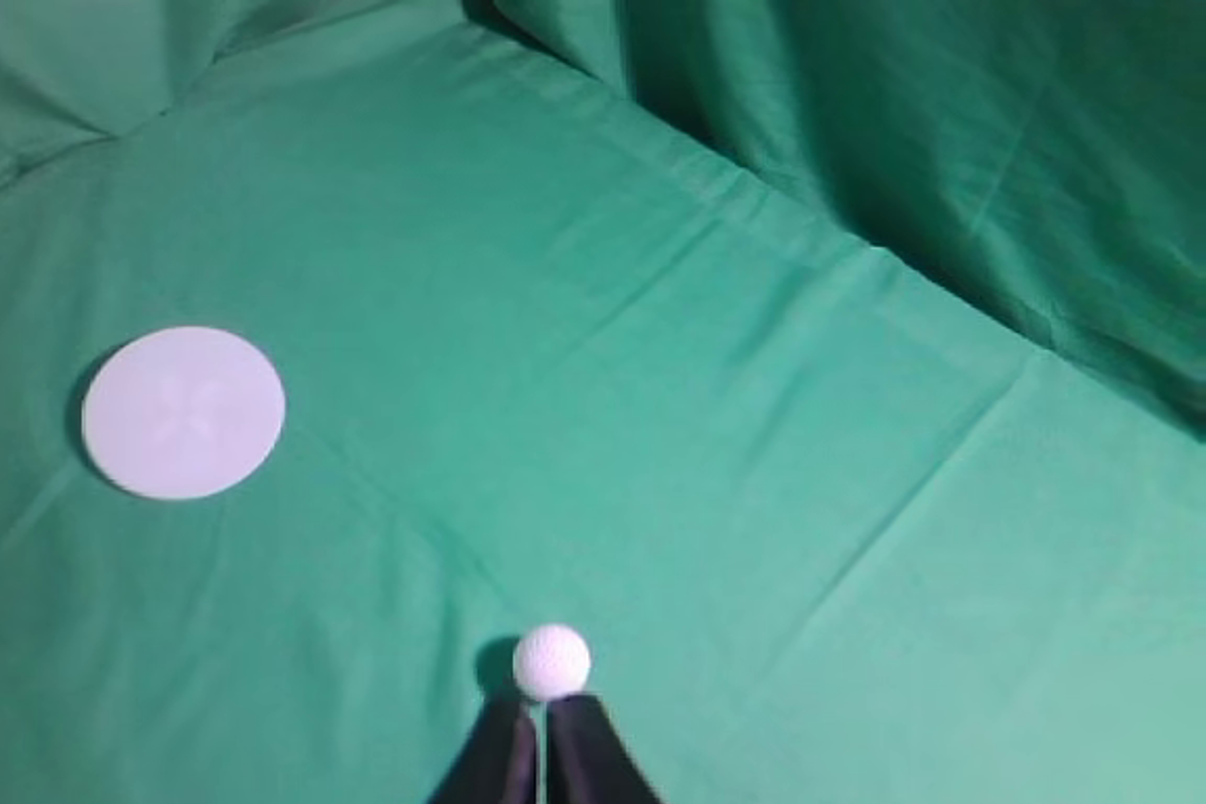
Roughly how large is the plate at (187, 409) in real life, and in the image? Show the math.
Actual size ≈ 12.6 cm
Opposite edges: (82, 413), (285, 413)
Size in the image = 285 − 82 = 203 px
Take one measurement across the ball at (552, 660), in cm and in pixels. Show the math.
Actual size ≈ 4.0 cm
Opposite edges: (514, 674), (587, 649)
Size in the image = √((587 − 514)² + (674 − 649)²) = 77 px
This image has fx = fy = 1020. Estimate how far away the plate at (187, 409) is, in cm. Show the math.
Distance = focal length × actual size ÷ size in the image = 1020 × 12.6 ÷ 203 = 63.3 cm
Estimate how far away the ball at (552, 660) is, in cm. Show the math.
Distance = focal length × actual size ÷ size in the image = 1020 × 4.0 ÷ 77 = 53.0 cm
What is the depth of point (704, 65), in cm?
75.5
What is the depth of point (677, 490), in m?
0.623
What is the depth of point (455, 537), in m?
0.610
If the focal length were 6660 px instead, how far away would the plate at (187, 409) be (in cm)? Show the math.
Distance = focal length × actual size ÷ size in the image = 6660 × 12.6 ÷ 203 = 413.4 cm
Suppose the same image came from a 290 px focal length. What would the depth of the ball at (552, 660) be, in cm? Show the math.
Distance = focal length × actual size ÷ size in the image = 290 × 4.0 ÷ 77 = 15.1 cm
